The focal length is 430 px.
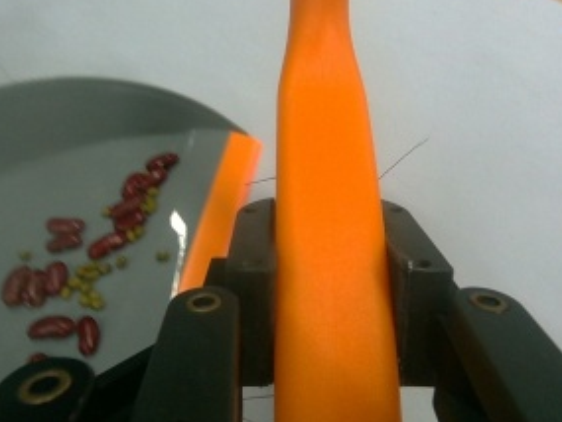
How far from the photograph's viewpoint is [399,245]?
0.275 ft

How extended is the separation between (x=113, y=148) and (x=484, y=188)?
0.19 meters

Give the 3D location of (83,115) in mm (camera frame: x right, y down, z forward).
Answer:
(-100, -48, 216)

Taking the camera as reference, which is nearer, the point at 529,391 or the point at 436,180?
the point at 529,391

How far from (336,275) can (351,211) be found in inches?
0.58

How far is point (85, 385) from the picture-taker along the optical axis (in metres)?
0.06

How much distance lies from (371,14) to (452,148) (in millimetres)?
115

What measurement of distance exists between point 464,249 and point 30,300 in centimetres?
18.5

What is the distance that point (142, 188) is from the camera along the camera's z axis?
20.3 centimetres

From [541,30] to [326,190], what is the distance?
25.3 cm

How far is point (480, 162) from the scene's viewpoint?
0.21 metres

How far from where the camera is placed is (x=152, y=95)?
0.698ft

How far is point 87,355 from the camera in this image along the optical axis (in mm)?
166

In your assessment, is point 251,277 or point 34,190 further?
point 34,190

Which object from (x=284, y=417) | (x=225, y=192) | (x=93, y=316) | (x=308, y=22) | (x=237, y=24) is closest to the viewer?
(x=284, y=417)

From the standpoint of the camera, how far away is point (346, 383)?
7.3 centimetres

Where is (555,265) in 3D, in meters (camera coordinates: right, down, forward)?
(0.118, 0.023, 0.184)

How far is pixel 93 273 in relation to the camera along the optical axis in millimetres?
183

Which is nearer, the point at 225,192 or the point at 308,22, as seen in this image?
the point at 308,22

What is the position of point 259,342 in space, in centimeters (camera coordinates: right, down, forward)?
(-0.4, 2.4, 7.9)

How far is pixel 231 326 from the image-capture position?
6.6 centimetres

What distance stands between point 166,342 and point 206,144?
0.17 meters

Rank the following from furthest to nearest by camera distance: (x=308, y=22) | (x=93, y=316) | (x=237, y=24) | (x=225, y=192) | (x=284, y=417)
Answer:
(x=237, y=24)
(x=225, y=192)
(x=93, y=316)
(x=308, y=22)
(x=284, y=417)
